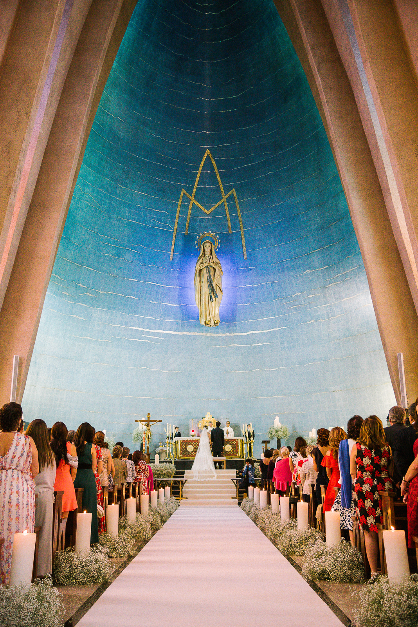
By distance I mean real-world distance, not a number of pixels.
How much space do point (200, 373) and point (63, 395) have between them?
492 centimetres

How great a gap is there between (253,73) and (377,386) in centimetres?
1095

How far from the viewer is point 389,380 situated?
1244 centimetres

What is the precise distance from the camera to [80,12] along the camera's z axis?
34.0 ft

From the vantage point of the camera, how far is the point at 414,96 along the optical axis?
7.17 metres

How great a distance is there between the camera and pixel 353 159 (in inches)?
406

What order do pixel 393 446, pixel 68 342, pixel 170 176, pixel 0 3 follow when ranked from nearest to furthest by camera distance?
pixel 393 446 → pixel 0 3 → pixel 68 342 → pixel 170 176

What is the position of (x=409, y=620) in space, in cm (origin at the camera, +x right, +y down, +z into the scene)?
(103, 157, 260)

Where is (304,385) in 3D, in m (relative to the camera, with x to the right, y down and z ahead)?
(2.97, 2.22, 15.75)

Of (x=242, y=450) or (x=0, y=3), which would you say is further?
(x=242, y=450)

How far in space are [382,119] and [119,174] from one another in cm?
1068

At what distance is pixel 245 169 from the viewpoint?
1773cm

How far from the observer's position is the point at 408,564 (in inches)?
127

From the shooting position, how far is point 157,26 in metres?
16.4

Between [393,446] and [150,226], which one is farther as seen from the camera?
[150,226]

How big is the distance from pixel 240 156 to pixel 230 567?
1528 centimetres

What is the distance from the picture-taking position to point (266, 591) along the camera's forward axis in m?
3.75

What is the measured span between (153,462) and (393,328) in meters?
9.24

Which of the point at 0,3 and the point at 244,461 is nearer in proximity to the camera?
the point at 0,3

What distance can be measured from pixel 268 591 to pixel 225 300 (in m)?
14.6

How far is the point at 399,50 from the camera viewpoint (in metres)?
7.39

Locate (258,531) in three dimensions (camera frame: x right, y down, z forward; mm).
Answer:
(709, 3091, 7203)

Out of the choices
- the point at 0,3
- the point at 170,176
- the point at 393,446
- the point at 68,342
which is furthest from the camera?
the point at 170,176
